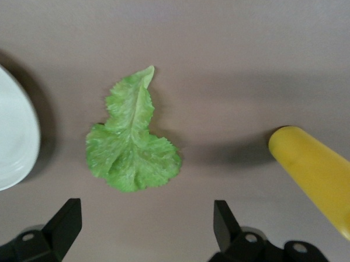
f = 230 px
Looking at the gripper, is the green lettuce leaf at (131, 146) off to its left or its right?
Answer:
My answer: left.
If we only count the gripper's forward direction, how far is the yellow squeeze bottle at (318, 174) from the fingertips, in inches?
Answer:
The yellow squeeze bottle at (318, 174) is 1.4 in ahead.
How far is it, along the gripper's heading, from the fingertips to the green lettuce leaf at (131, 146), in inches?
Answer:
That'd be 4.7 in.
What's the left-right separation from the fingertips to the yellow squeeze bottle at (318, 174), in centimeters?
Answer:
It comes to 14.8 cm right.
